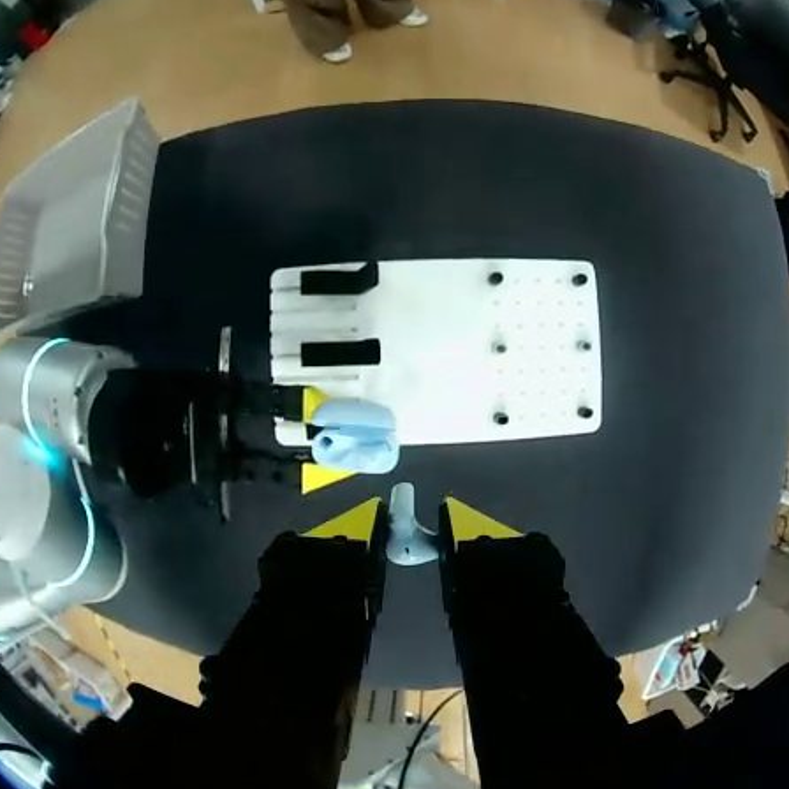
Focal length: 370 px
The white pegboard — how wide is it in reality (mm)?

157 mm

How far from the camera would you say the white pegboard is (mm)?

317 mm

